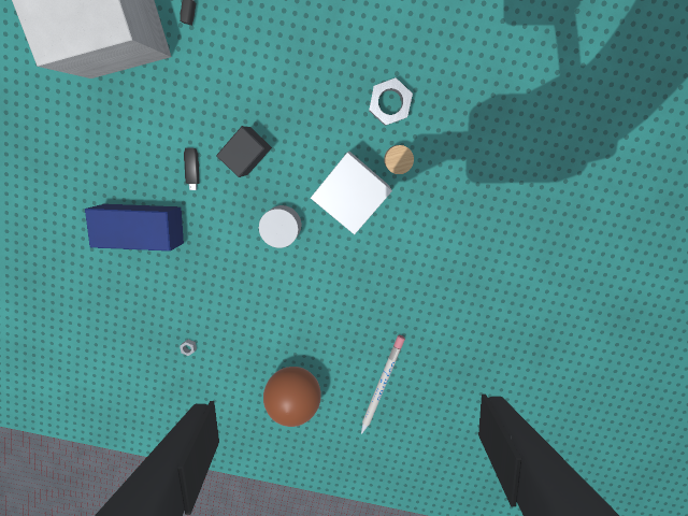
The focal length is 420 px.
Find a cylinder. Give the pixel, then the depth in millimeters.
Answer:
[280, 226], 447 millimeters

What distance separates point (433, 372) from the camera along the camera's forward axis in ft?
1.686

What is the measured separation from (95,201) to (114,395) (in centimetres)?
24.9

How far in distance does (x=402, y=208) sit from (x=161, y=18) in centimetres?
31.0

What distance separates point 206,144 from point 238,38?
111 millimetres

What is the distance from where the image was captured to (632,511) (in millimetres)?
555

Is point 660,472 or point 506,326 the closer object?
point 506,326

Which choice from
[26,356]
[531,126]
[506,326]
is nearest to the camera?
[531,126]

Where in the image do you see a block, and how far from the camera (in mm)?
(243, 151), 416 mm

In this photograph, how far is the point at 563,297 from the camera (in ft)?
1.579

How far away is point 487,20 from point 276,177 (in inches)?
10.26

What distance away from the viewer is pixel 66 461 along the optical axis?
1747 mm

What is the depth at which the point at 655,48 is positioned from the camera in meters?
0.411

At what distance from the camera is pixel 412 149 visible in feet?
1.462

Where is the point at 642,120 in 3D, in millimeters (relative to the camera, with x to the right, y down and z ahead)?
(302, -139, 428)

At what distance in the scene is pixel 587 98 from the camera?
42.5 cm

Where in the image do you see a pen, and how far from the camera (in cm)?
(383, 382), 51.0 cm

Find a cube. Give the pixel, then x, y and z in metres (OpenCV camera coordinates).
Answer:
(352,192), at (0.008, -0.062, 0.405)

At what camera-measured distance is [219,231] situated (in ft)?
1.569

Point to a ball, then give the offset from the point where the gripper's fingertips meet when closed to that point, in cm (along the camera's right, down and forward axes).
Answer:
(291, 396), offset (-5.8, 9.5, 31.3)

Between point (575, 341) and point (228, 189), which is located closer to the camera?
point (228, 189)

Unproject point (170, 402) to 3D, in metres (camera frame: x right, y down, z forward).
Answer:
(-0.222, 0.185, 0.541)

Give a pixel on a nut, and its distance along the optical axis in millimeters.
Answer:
(400, 91), 412 millimeters
